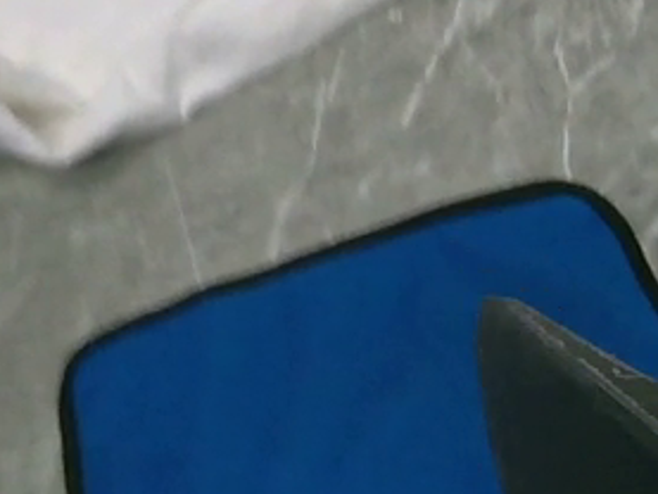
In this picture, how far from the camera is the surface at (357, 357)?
The surface at (357, 357) sits about 16.9 in away.
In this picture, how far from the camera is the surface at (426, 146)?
The surface at (426, 146) sits about 18.4 in away.
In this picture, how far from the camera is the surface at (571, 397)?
The surface at (571, 397) sits about 4.3 in away.
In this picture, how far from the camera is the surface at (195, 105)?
The surface at (195, 105) sits about 19.4 in away.
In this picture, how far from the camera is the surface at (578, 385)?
The surface at (578, 385) sits about 4.2 in away.
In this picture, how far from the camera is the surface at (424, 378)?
The surface at (424, 378) sits about 16.6 in away.
